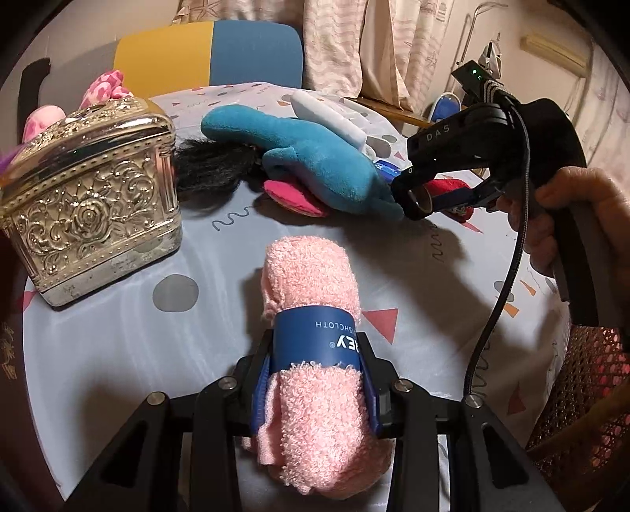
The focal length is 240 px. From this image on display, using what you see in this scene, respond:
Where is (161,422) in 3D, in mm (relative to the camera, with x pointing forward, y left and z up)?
(53, 46, -45)

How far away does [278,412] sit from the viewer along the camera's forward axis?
3.05 inches

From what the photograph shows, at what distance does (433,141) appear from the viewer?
13.5cm

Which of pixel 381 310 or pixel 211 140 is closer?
pixel 381 310

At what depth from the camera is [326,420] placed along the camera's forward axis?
7.1cm

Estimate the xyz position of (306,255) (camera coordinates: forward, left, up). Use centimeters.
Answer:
(12.4, 0.3, 1.0)

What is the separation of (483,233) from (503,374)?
212 mm

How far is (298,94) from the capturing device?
0.210 m

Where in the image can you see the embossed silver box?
[90, 205]

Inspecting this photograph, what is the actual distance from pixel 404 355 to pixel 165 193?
17.0cm

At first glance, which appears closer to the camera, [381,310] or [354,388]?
[354,388]

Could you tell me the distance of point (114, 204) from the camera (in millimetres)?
94

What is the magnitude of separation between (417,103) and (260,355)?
161.4 centimetres

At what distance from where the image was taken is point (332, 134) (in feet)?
0.691

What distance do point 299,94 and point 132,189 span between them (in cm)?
20.6

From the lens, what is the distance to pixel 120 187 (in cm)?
9.1

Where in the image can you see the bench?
(117, 342)

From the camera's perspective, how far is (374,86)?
896 millimetres

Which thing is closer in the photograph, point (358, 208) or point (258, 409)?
point (258, 409)
